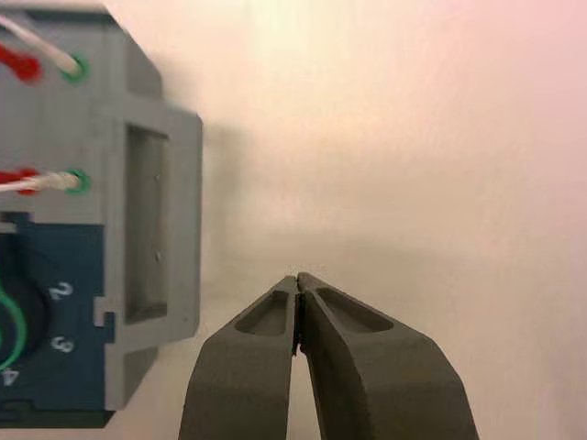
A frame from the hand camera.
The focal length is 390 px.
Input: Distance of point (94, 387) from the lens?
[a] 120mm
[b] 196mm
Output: [b] 196mm
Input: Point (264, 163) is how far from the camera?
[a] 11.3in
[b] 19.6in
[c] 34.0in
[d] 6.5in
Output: [a] 11.3in
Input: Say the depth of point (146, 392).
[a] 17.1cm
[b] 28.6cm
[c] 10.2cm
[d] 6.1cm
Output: [b] 28.6cm
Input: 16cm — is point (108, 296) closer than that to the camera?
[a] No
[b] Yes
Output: [a] No
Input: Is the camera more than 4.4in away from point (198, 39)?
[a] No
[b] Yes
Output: [b] Yes
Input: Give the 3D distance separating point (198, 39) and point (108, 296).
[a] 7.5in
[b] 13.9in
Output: [a] 7.5in
